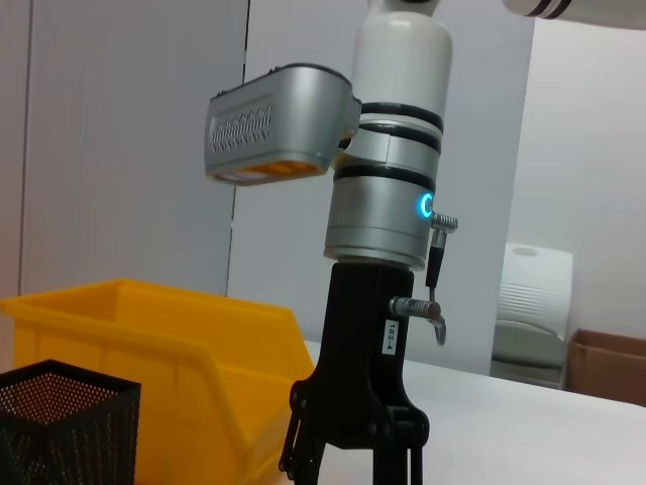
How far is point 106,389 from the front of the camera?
0.36 metres

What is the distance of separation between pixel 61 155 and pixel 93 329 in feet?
0.74

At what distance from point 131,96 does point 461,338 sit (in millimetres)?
533

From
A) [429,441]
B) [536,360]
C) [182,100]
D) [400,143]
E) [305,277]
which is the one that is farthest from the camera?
[536,360]

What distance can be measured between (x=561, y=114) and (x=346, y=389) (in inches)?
111.86

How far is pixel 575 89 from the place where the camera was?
111.24 inches

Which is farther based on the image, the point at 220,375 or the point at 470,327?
the point at 470,327

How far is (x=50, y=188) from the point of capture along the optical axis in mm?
587

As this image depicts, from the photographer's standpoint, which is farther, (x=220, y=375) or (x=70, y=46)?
(x=70, y=46)

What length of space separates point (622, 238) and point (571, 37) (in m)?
0.94

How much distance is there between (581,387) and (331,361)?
8.001ft

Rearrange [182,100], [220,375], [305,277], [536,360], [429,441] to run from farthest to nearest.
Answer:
[536,360] → [305,277] → [182,100] → [429,441] → [220,375]

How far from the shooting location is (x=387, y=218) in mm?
323

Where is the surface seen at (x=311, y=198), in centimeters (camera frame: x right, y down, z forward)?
(-0.7, -6.9, 90.2)

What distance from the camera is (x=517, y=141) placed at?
0.83 meters

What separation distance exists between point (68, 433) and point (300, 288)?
618 millimetres

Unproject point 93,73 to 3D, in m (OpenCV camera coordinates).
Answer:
(-0.224, -0.173, 0.623)

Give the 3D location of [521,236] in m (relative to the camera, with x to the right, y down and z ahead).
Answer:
(0.975, -0.040, 2.940)

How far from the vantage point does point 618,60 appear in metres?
2.78

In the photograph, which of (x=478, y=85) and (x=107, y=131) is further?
(x=478, y=85)

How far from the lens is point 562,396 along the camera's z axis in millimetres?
750

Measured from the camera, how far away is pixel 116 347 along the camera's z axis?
439 millimetres

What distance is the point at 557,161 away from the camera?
9.433 feet
